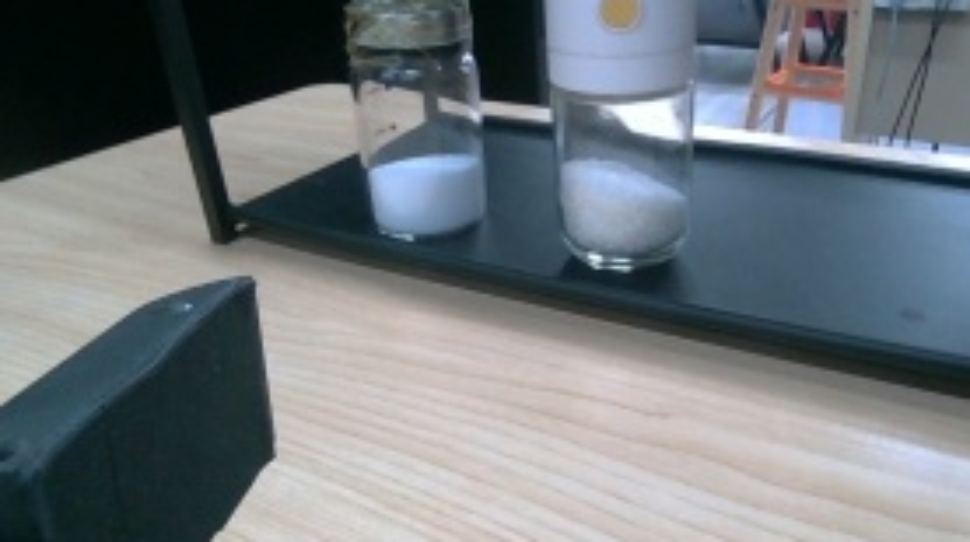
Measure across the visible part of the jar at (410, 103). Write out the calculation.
Real size ≈ 5.7 cm
Edges: (353, 109), (479, 97)
Size in the image = sqrt((479 - 353)^2 + (109 - 97)^2) = 127 px
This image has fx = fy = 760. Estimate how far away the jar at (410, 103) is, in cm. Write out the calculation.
Distance = focal length * real size / size in the image = 760 * 5.7 / 127 = 34.1 cm
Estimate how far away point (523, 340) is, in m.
0.304
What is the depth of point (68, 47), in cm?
94.6
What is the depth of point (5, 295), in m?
0.349
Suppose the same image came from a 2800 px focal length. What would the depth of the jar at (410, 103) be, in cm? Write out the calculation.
Distance = focal length * real size / size in the image = 2800 * 5.7 / 127 = 125.7 cm
